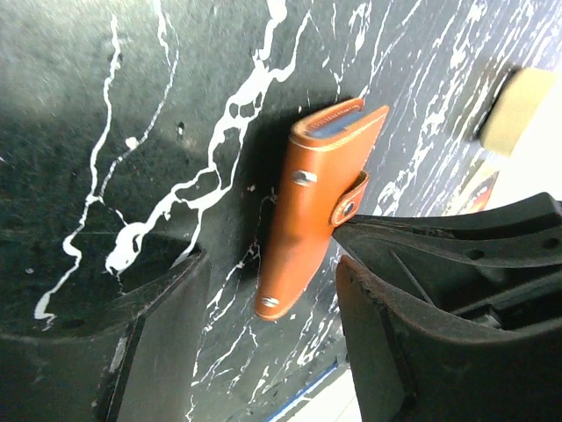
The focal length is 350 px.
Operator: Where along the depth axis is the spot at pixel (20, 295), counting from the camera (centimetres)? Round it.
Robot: Roughly 10 centimetres from the viewpoint.
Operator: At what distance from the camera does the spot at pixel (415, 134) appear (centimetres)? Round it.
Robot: Looks like 26 centimetres.
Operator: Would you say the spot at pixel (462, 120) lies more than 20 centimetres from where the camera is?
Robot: yes
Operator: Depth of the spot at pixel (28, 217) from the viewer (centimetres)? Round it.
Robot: It's 9 centimetres away.
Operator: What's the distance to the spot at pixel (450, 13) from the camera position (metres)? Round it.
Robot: I'd estimate 0.20 metres.
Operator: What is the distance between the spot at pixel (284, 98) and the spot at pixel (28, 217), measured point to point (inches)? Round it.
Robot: That's roughly 4 inches.
